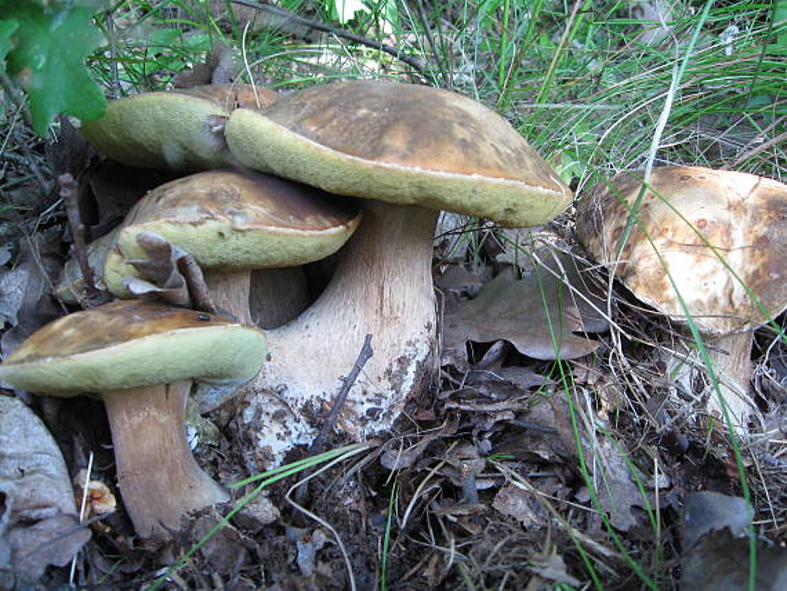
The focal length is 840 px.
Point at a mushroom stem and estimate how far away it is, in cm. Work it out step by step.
Location: (341, 332)
Edge pixels: (272, 461), (435, 213)
Span in the image = √((435 - 272)² + (461 - 213)²) = 297 px
True span ≈ 12.6 cm
Distance = focal length · true span / span in the image = 840 · 12.6 / 297 = 35.6 cm
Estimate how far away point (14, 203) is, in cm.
41.5
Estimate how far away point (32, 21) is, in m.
0.297
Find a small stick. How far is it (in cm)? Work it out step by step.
Location: (337, 409)
Edge pixels: (296, 501), (370, 334)
Span in the image = √((370 - 296)² + (501 - 334)²) = 183 px
True span ≈ 7.5 cm
Distance = focal length · true span / span in the image = 840 · 7.5 / 183 = 34.4 cm
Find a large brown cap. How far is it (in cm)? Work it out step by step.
Location: (402, 149)
Edge pixels: (231, 116), (568, 188)
Span in the image = √((568 - 231)² + (188 - 116)²) = 345 px
True span ≈ 12.4 cm
Distance = focal length · true span / span in the image = 840 · 12.4 / 345 = 30.2 cm
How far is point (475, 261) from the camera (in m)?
0.466
